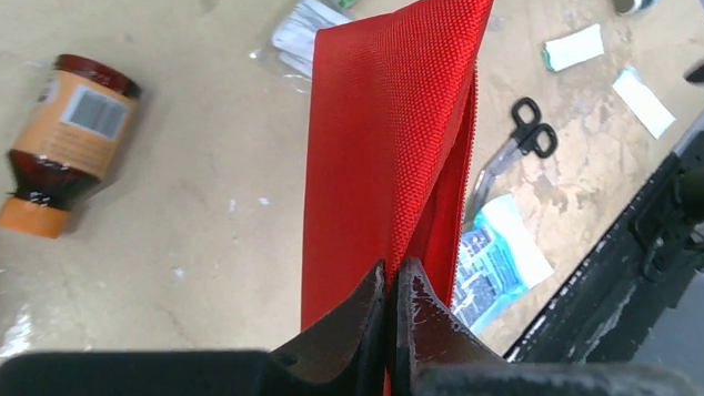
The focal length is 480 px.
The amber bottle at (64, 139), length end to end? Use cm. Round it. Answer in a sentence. Measured along its longest side, the amber bottle at (64, 139) is about 10 cm.
